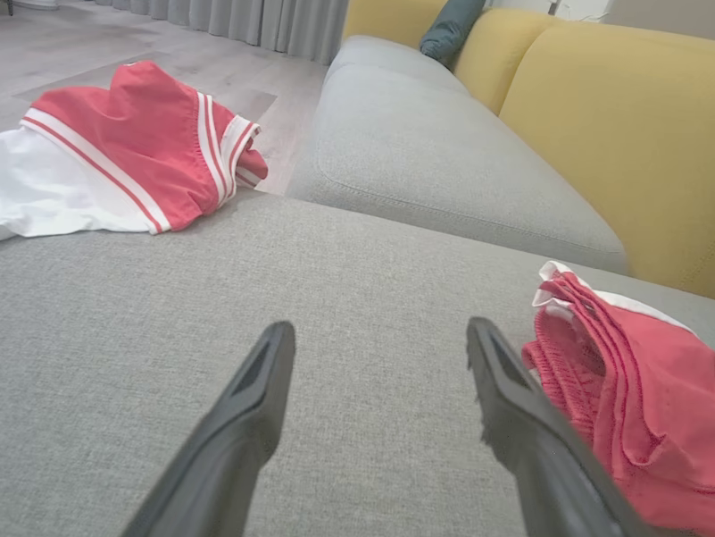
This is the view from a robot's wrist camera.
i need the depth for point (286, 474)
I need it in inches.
7.6 inches.

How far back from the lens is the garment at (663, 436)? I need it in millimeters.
185 millimeters.

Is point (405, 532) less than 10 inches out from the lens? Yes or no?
Yes.

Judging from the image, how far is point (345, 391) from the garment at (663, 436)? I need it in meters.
0.156 meters.

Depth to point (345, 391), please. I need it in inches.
9.4 inches.

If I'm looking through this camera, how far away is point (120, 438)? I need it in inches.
7.6 inches.

